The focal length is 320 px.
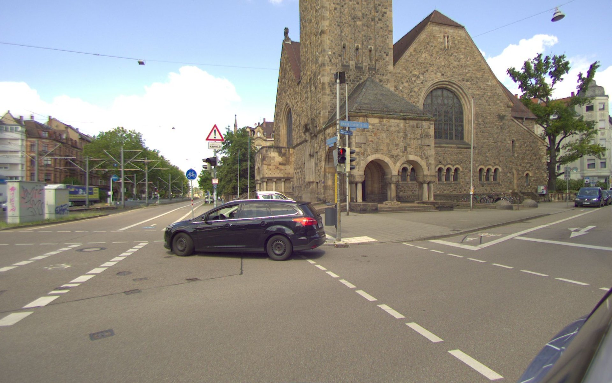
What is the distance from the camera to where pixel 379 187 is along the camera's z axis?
28.6m

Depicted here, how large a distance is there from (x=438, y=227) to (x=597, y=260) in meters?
6.22

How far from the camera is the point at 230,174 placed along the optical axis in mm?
48948

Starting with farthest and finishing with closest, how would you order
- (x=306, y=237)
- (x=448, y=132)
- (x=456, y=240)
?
1. (x=448, y=132)
2. (x=456, y=240)
3. (x=306, y=237)

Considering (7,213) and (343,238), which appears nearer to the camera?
(343,238)

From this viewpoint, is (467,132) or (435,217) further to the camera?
(467,132)

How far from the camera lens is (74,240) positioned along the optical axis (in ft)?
36.8

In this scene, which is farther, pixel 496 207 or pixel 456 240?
pixel 496 207

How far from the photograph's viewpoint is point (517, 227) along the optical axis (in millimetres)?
13458

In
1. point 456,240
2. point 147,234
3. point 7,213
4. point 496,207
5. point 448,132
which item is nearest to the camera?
point 456,240

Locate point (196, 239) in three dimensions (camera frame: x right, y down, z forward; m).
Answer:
(-2.71, 1.29, 8.17)

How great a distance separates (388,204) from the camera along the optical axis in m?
23.0

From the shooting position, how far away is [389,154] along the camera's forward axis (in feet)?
74.6

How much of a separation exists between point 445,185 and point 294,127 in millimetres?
17306

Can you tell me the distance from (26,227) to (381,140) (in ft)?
68.1

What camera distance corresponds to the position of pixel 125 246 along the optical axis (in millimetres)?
9830

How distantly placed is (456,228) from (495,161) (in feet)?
87.1

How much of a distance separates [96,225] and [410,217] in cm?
1688

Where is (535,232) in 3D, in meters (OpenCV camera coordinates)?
(8.73, 1.61, 11.81)

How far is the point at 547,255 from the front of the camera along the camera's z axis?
25.3 feet

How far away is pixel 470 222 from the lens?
591 inches

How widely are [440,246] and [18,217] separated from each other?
18.9 metres

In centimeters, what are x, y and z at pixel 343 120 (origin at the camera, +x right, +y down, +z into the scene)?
(149, -232, 1136)
